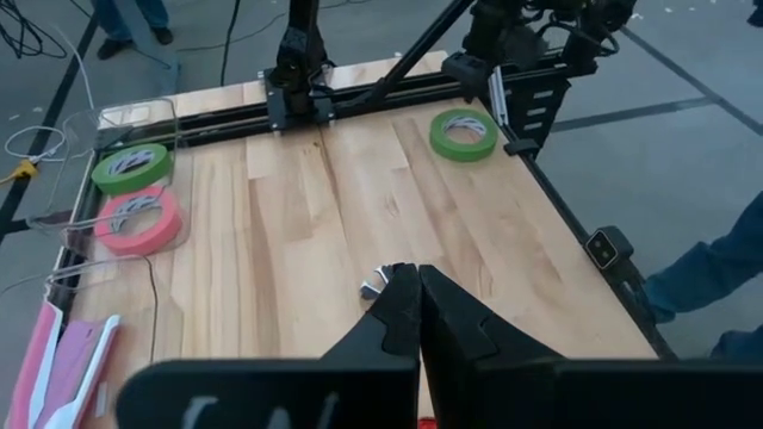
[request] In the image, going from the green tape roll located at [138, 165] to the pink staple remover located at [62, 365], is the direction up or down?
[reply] down
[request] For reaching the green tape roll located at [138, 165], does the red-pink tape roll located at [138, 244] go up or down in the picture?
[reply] up
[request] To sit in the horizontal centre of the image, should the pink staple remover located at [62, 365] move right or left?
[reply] right
